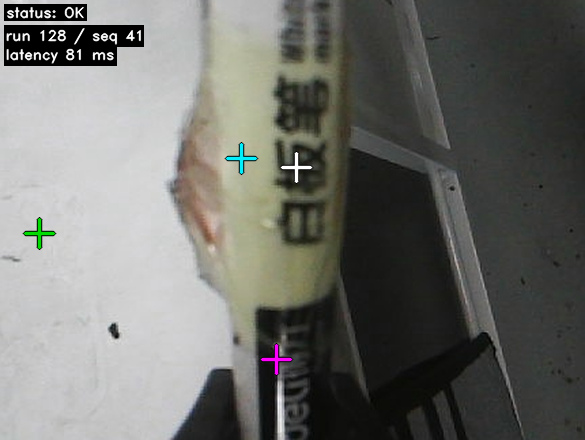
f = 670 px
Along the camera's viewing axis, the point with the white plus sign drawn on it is 7.4 cm out.
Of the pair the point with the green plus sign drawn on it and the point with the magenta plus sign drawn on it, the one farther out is the point with the green plus sign drawn on it.
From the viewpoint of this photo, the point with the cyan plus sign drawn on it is 7.4 cm away.
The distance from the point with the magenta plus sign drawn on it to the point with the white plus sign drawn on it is 2.6 cm.
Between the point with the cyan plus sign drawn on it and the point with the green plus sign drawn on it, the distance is 9.3 cm.
